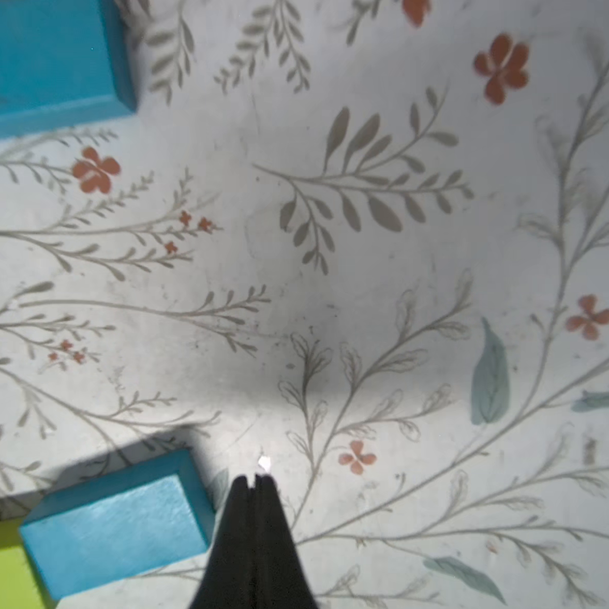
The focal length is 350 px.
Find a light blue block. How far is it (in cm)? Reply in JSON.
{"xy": [132, 520], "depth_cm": 11.8}
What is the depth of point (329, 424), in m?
0.124
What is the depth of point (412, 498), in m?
0.127
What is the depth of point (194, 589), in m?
0.138
